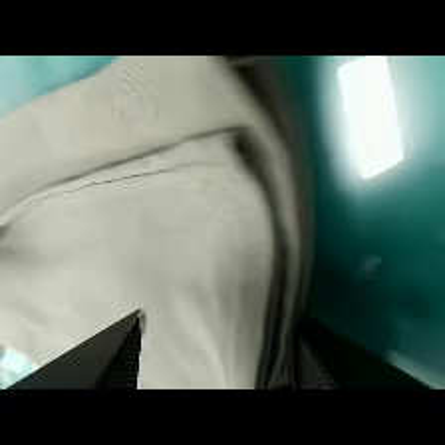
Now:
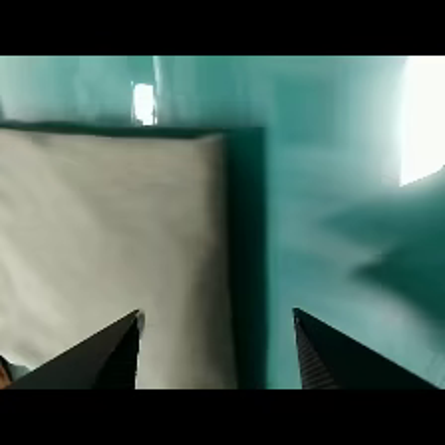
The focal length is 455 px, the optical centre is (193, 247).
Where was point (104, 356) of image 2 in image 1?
on the gripper
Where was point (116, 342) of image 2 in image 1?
on the gripper
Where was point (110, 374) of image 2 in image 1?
on the gripper
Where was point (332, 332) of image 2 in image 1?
on the gripper
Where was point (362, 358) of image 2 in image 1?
on the gripper
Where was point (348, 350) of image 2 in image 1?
on the gripper
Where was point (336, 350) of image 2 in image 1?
on the gripper
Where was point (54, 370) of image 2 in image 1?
on the gripper
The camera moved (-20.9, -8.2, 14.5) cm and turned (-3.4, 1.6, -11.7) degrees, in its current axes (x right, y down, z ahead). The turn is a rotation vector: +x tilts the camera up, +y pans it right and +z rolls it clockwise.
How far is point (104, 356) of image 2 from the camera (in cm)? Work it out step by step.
Same point in image 1: it moves with the camera, so can't triangulate
Depth ≈ 15.2 cm
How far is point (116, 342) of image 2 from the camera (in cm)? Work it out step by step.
Same point in image 1: it moves with the camera, so can't triangulate
Depth ≈ 16.2 cm
